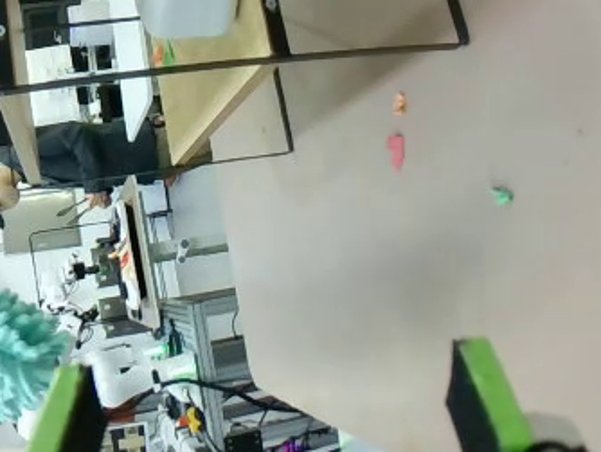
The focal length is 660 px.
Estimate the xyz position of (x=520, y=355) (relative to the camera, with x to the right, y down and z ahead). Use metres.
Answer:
(0.167, 0.097, 0.471)

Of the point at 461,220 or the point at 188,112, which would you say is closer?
the point at 461,220

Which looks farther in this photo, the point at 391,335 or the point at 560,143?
the point at 391,335

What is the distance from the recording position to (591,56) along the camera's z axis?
365 mm

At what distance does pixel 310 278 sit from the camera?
860 millimetres

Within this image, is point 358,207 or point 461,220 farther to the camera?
point 358,207

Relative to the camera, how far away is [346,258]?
0.74 m

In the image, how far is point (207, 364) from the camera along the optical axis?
2.64m

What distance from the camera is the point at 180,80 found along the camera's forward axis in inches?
26.68

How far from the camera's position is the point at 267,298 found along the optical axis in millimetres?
1063

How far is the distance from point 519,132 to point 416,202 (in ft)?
0.52

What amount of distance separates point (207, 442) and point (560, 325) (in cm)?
237.5

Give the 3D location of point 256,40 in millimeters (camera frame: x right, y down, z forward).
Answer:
(-28, -126, 434)

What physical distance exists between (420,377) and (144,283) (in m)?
2.08

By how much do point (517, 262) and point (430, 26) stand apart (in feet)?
0.65

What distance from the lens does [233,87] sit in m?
0.51

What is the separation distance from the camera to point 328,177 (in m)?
0.76

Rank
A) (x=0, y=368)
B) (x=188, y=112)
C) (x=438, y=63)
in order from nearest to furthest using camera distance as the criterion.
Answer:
1. (x=0, y=368)
2. (x=438, y=63)
3. (x=188, y=112)

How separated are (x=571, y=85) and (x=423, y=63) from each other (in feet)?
0.57

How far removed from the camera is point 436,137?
54.2 cm

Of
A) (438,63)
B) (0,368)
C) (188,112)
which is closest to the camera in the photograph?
(0,368)

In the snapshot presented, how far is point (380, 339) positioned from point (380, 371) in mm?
37

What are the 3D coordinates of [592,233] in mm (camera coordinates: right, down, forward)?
(186, 7, 389)
